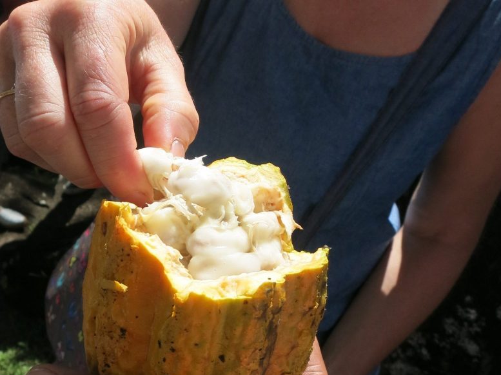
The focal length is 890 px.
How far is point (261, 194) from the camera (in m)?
0.360
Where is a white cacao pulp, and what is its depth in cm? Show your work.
Position in the image: (213, 217)
Edges: (138, 151), (286, 258)
Apparent span = sqrt((286 - 138)^2 + (258 - 151)^2) = 183 px
Actual span ≈ 7.0 cm
Depth = focal length * actual span / apparent span = 890 * 7.0 / 183 = 34.0 cm
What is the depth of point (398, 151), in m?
0.430
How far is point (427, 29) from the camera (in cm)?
41.2
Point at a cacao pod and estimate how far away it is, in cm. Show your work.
Position in the image: (202, 320)
Edges: (83, 287), (311, 350)
Apparent span = sqrt((311 - 83)^2 + (350 - 287)^2) = 237 px
Actual span ≈ 8.8 cm
Depth = focal length * actual span / apparent span = 890 * 8.8 / 237 = 33.0 cm
